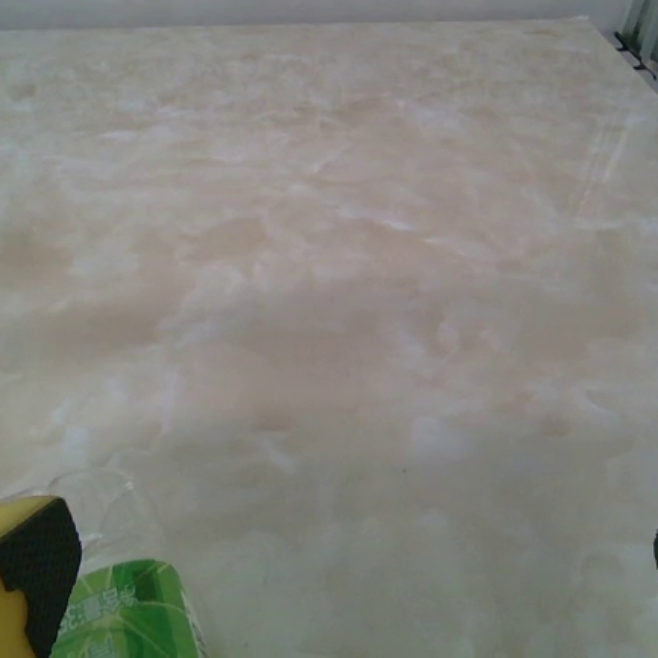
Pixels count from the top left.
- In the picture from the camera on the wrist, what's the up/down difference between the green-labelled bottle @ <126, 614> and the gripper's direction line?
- Down 2.4cm.
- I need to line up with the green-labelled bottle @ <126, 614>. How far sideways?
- Left 4.4cm.
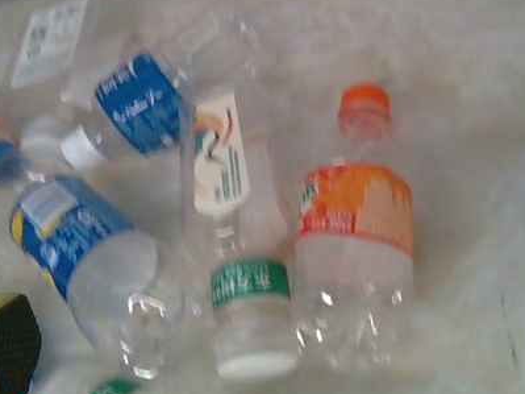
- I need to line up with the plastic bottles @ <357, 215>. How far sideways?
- Right 3.3cm.
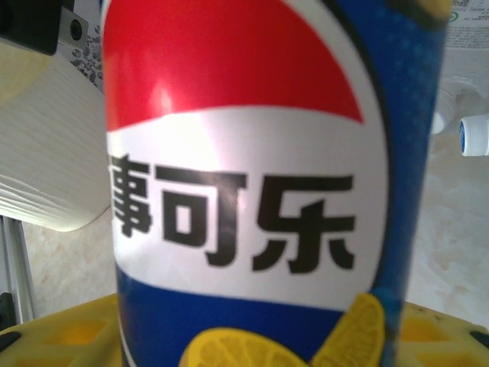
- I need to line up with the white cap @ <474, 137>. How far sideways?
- Right 16.5cm.
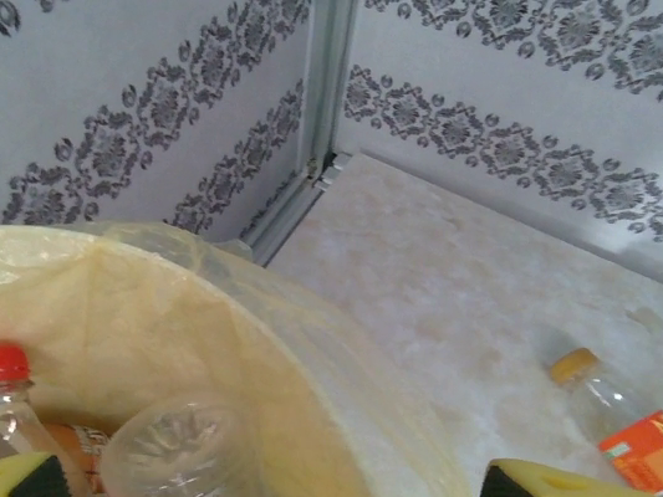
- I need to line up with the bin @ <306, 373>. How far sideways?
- Right 1.0cm.
